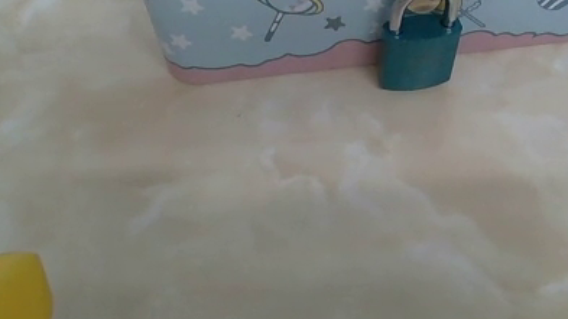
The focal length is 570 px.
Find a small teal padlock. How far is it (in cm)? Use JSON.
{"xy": [419, 42], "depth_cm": 17.8}
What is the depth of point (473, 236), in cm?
16.2
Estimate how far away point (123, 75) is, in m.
0.200
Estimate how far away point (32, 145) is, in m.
0.183
